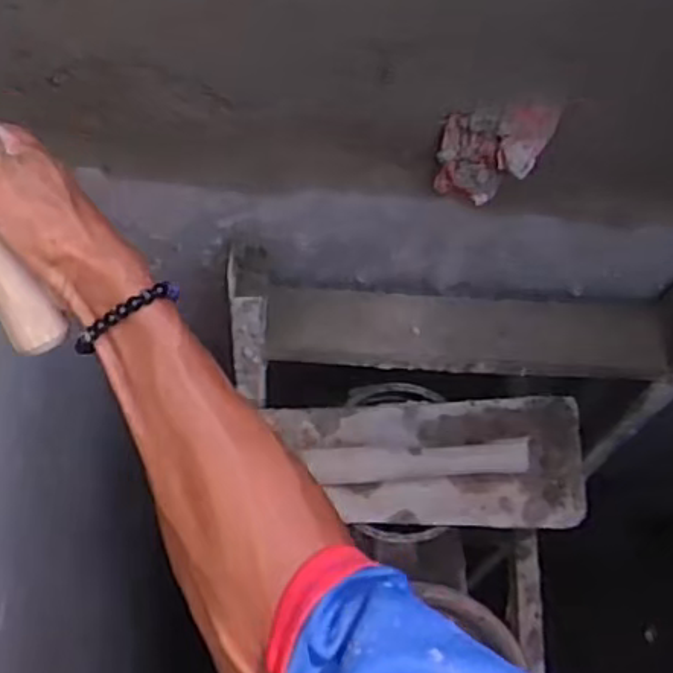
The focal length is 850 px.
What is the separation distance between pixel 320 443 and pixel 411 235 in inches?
12.18

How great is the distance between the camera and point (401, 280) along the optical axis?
1.019 m

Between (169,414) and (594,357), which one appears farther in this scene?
(594,357)

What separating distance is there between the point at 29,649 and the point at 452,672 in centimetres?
81.4

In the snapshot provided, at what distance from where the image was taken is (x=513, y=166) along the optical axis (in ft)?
2.150

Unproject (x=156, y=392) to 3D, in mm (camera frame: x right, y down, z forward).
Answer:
(-91, 27, 429)

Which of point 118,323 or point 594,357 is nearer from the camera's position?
point 118,323

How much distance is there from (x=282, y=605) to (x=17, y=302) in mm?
204

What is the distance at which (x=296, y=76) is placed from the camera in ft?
1.986

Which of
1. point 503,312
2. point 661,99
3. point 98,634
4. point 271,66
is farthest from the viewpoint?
point 98,634

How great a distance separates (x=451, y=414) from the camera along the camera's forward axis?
1.065 meters

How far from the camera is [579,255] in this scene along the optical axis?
0.909 meters

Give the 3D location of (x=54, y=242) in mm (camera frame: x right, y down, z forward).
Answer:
(-143, -47, 420)

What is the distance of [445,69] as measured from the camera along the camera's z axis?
1.932ft

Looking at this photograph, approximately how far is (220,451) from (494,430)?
68.3cm

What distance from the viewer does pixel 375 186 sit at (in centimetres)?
77.7

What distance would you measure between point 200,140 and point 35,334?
0.289m

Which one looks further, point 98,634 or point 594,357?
point 98,634

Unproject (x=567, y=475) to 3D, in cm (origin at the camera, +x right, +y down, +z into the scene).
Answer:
(27.2, 16.0, 108.1)

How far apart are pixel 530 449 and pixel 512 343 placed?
0.485 ft

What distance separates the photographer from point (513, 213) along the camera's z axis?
33.31 inches

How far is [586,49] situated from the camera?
1.869ft

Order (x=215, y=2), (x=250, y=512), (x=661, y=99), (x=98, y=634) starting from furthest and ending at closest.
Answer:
(x=98, y=634), (x=661, y=99), (x=215, y=2), (x=250, y=512)
